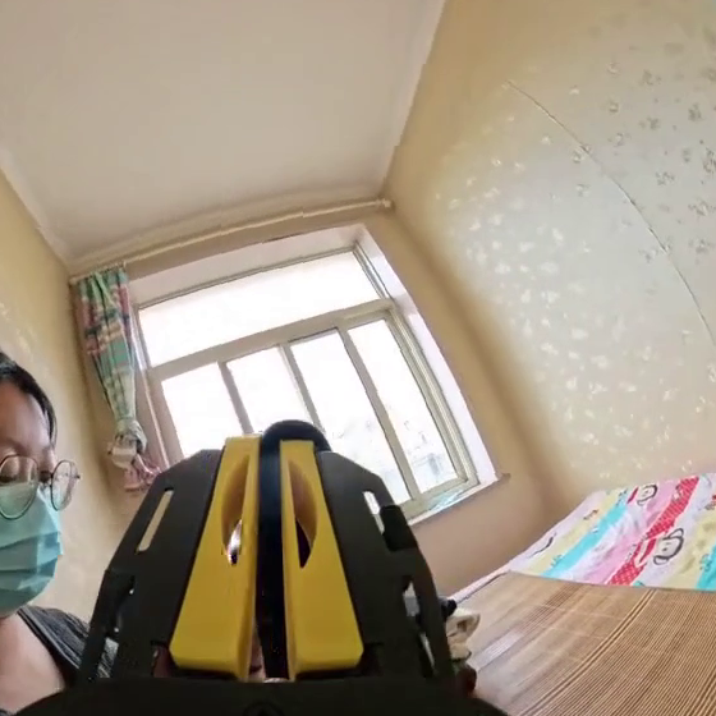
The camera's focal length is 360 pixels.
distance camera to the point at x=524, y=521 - 201 centimetres.
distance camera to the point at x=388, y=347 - 259 centimetres.
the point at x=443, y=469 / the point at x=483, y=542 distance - 52 centimetres.
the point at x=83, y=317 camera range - 187 centimetres.
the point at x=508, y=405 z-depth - 235 centimetres.
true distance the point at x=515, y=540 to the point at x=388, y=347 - 151 centimetres.
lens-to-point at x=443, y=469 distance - 222 centimetres.
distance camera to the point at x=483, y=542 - 189 centimetres.
